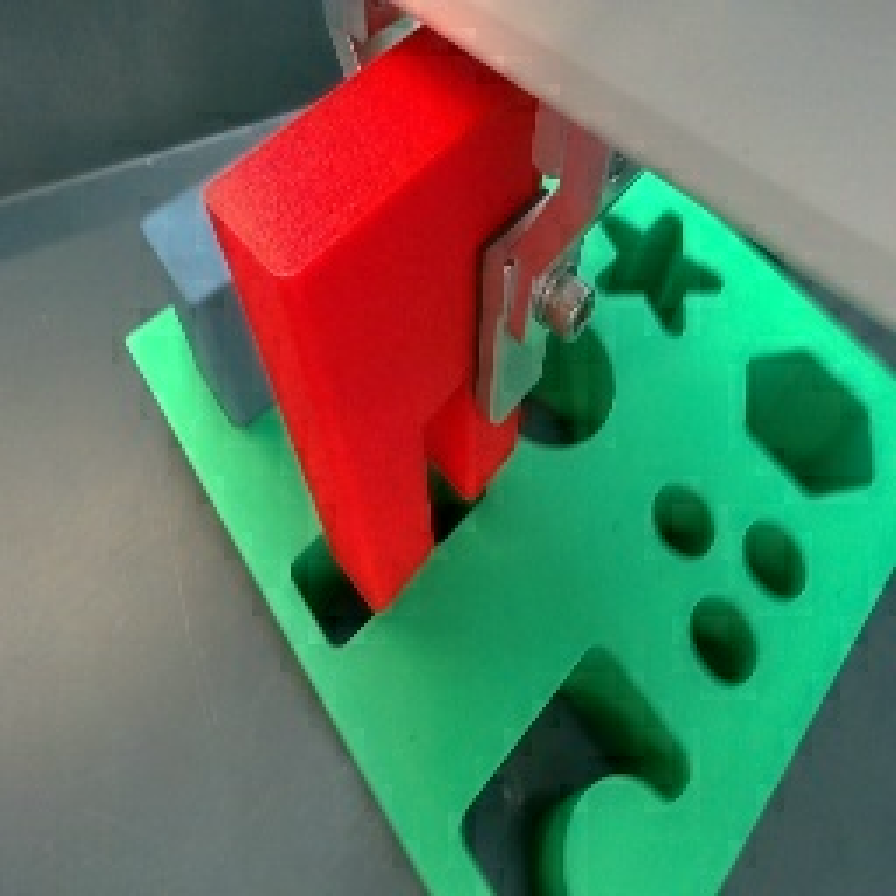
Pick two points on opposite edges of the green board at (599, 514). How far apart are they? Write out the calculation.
Physical size ≈ 23.6 cm
Opposite edges: (310, 671), (877, 365)
Apparent size = √((877 − 310)² + (671 − 365)²) = 644 px
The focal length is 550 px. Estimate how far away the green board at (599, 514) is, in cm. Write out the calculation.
Depth = focal length × physical size / apparent size = 550 × 23.6 / 644 = 20.2 cm
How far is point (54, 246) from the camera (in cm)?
28.4
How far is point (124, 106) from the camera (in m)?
0.30
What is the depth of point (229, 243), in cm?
10.0
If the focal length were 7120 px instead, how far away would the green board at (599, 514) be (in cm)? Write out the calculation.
Depth = focal length × physical size / apparent size = 7120 × 23.6 / 644 = 260.9 cm
